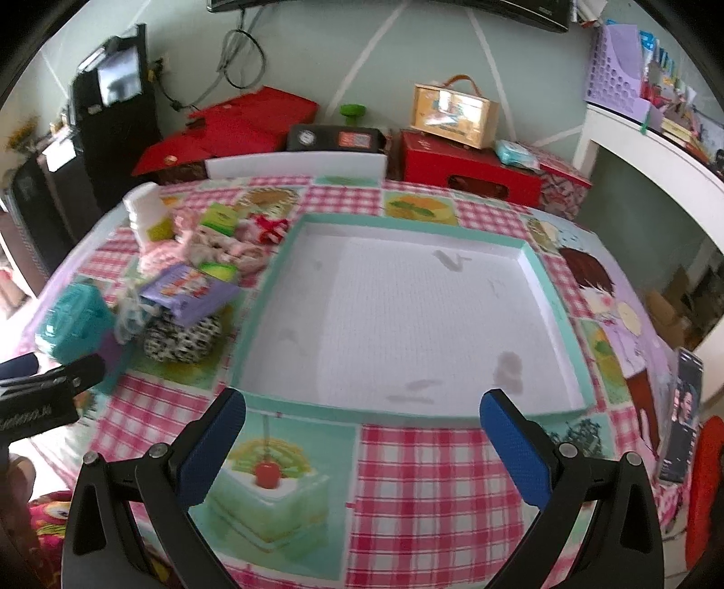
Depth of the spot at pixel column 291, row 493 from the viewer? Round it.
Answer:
About 15 centimeters
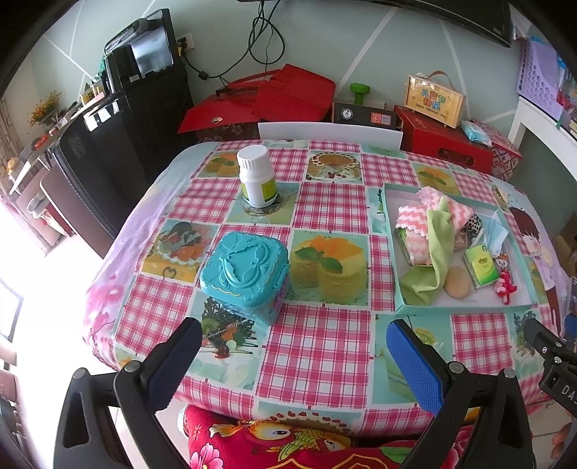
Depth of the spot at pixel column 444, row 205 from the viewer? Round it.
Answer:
About 26 centimeters
